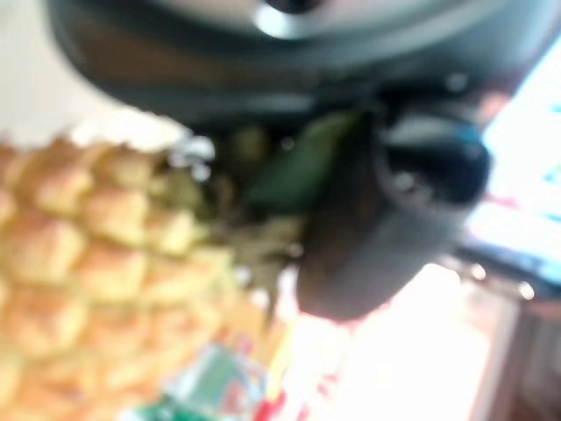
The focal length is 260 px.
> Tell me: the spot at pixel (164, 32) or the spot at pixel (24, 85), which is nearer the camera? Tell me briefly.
Should be the spot at pixel (164, 32).
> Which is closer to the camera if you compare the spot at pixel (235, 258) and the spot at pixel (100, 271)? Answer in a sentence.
That's the spot at pixel (100, 271).
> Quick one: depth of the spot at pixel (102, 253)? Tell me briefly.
Maybe 61 millimeters.
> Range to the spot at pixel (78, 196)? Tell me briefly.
Roughly 62 millimeters.
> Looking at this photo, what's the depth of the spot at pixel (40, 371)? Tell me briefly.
About 58 millimeters from the camera.
